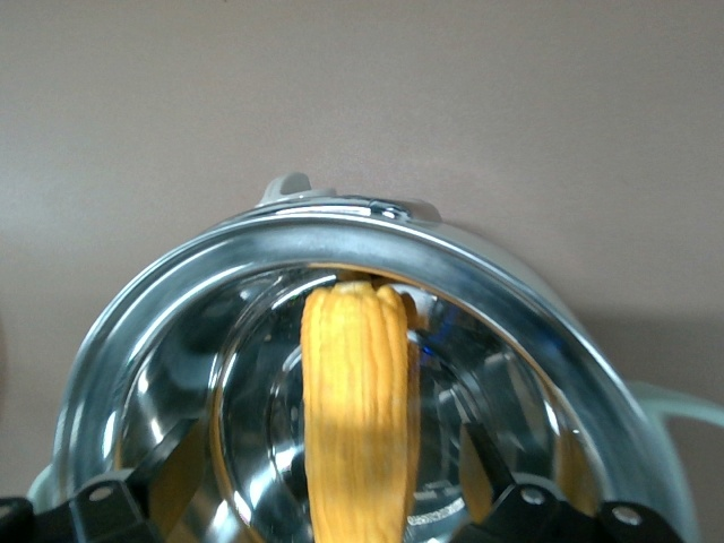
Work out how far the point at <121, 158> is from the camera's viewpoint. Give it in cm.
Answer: 32.9
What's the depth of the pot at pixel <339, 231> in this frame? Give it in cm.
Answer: 14.6
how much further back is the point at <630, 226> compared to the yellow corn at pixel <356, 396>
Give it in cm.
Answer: 7.8
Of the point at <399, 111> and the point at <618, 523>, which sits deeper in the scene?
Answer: point at <399, 111>
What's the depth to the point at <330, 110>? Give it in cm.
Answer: 28.3
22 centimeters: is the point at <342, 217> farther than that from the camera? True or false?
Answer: false
